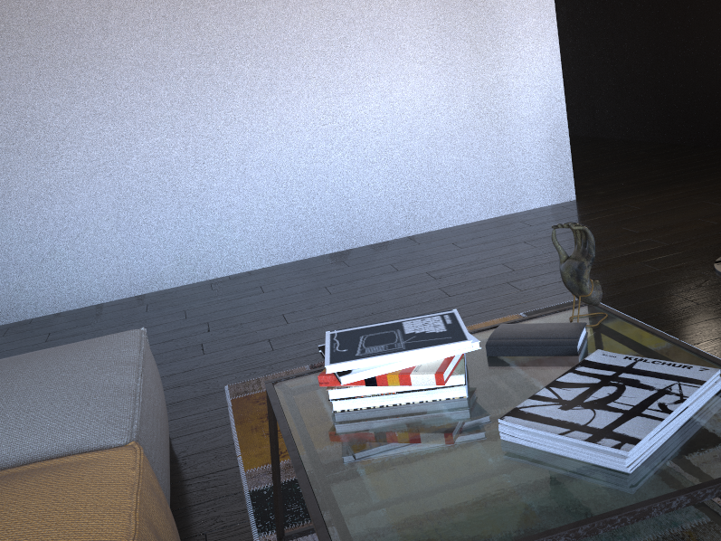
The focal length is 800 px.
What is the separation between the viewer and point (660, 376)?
1299 millimetres

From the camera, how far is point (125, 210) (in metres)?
4.30

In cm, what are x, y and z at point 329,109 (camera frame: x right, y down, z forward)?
(-17, -89, 444)

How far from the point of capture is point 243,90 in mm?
4312

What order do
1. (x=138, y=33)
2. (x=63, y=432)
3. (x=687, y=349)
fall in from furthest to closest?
(x=138, y=33) → (x=63, y=432) → (x=687, y=349)

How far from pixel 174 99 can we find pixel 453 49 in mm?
1585

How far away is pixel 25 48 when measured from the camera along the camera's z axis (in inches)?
159

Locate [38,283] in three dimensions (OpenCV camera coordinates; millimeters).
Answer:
(-1708, 69, 4273)

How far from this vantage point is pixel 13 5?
397 cm

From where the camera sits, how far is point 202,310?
3868mm

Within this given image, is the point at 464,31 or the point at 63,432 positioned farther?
the point at 464,31

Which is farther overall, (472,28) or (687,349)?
(472,28)

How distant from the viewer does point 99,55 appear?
4114mm

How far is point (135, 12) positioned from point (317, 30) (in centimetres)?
95

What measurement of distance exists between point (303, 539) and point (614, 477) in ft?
2.98

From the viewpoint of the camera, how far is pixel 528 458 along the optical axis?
1.19m

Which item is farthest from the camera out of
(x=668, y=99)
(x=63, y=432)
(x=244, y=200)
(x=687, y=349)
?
(x=668, y=99)

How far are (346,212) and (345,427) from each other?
3.24 m

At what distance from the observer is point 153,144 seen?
426 centimetres

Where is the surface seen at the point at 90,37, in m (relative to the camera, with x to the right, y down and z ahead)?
(-1.38, -1.19, 4.09)

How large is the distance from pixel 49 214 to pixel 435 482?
356 cm

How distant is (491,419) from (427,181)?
3.42 m

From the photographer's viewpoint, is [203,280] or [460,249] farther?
[203,280]
